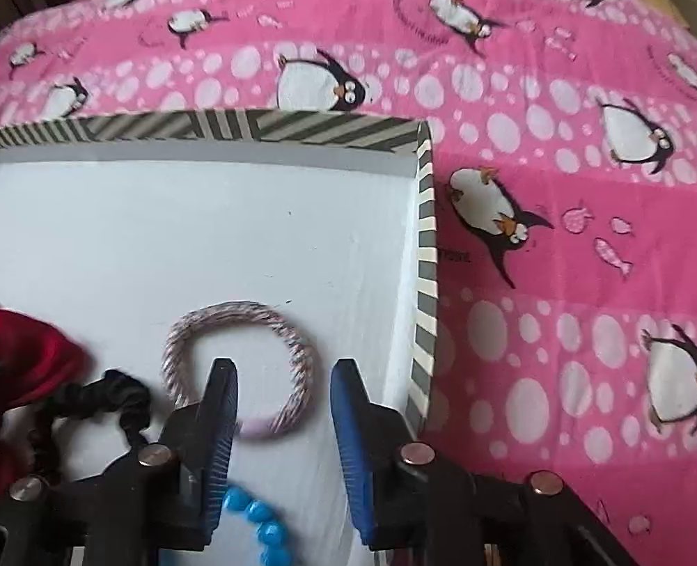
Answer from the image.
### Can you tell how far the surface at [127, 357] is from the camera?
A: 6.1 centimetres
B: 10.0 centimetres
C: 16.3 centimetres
C

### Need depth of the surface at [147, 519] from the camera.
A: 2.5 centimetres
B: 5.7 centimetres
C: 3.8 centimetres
B

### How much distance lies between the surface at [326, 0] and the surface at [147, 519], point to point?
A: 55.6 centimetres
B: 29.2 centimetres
B

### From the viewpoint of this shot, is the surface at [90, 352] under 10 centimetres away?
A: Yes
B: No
B

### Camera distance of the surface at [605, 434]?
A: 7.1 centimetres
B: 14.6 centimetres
B

